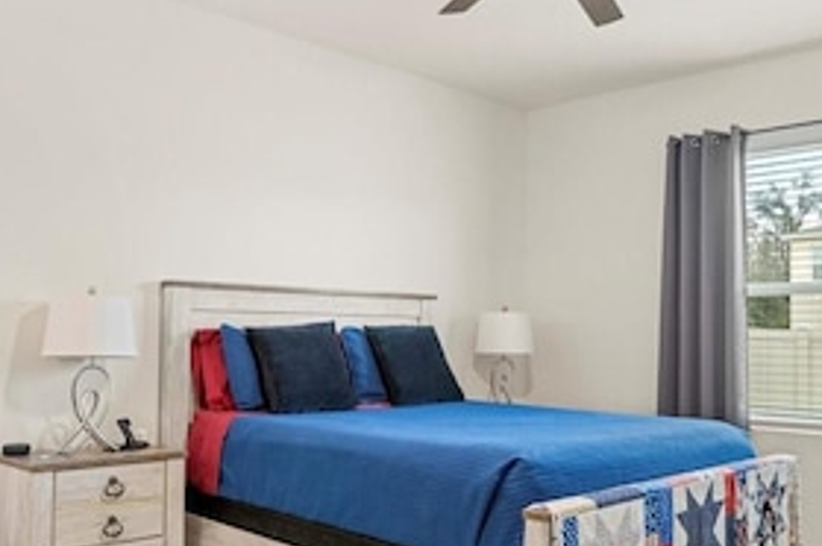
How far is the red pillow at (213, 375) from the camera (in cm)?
381.0
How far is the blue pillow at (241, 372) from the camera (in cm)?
375.6
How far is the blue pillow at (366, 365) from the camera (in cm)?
422.3
